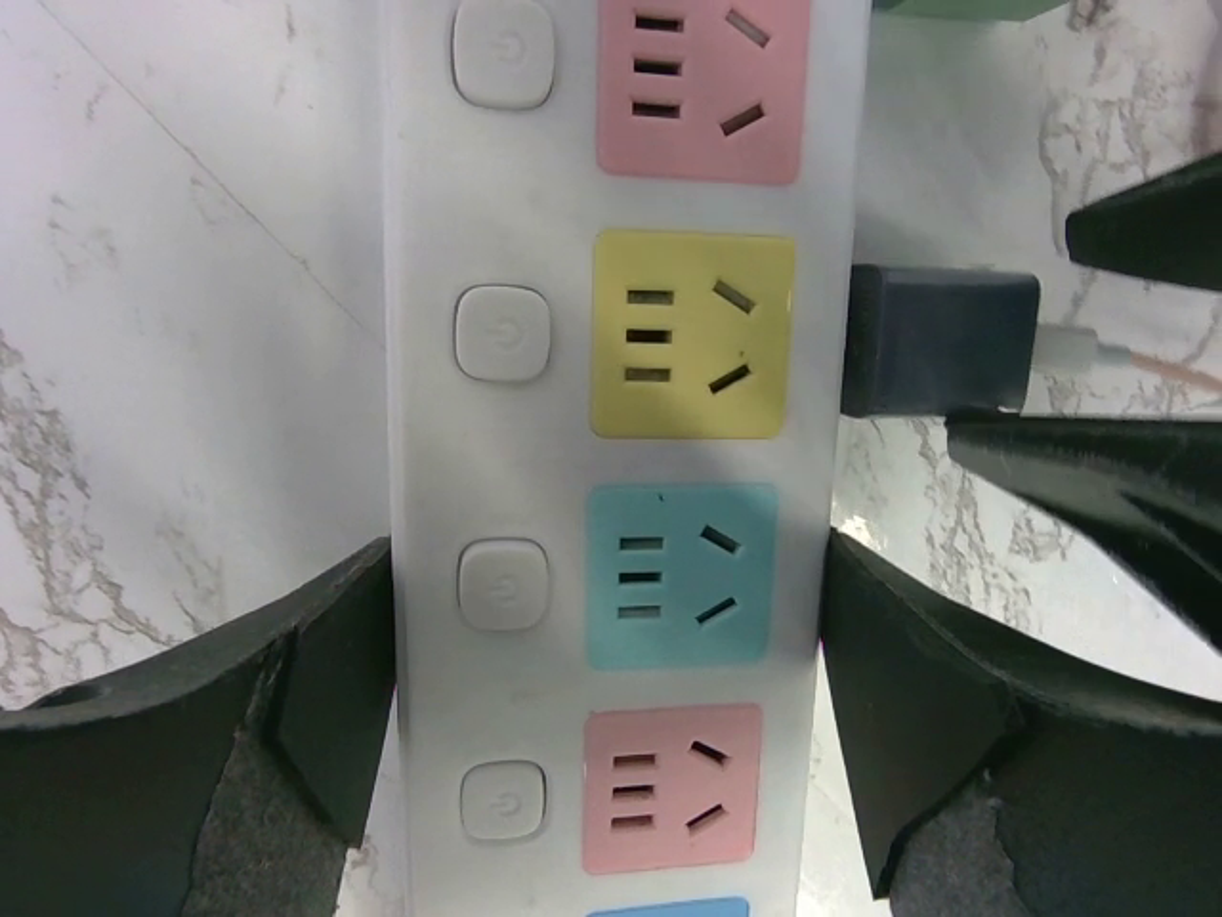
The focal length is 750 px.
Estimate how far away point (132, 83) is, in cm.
13.0
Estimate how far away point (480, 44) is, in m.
0.109
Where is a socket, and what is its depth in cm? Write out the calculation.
Position in the image: (673, 774)
Endpoints: (585, 789), (757, 789)
Apparent span = 757 − 585 = 172 px
Real span ≈ 3.3 cm
Distance = focal length × real span / apparent span = 750 × 3.3 / 172 = 14.4 cm
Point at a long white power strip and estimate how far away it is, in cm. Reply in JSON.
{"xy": [621, 172], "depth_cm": 11.5}
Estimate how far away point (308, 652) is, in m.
0.099
